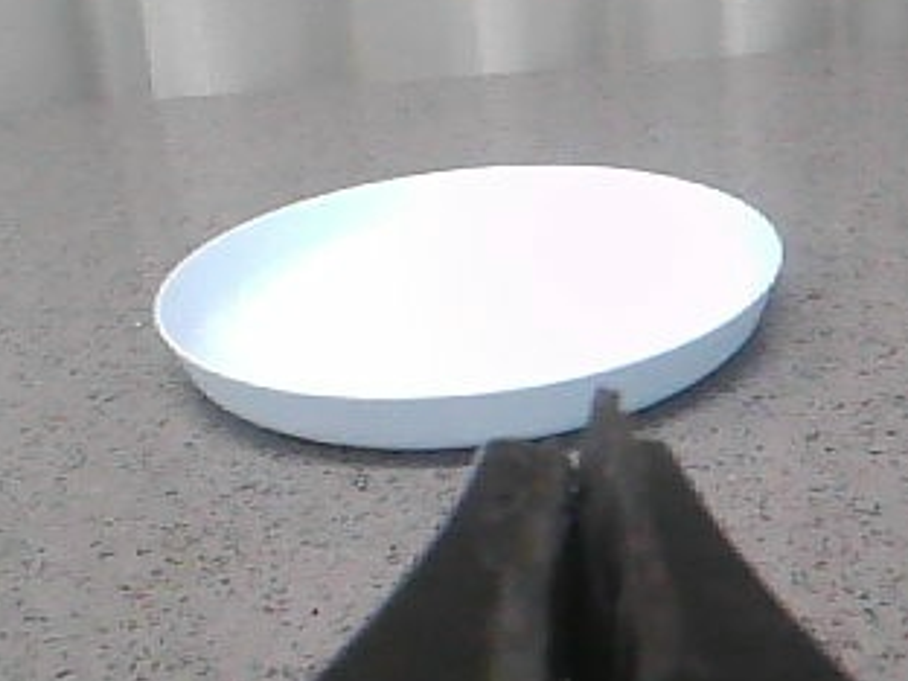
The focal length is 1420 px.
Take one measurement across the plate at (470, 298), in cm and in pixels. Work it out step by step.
Physical span ≈ 17.4 cm
Edge pixels: (169, 350), (780, 263)
Span in pixels = sqrt((780 - 169)^2 + (350 - 263)^2) = 617 px
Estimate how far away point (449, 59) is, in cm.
75.9
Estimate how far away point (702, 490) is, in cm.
33.0
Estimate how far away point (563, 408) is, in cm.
34.6
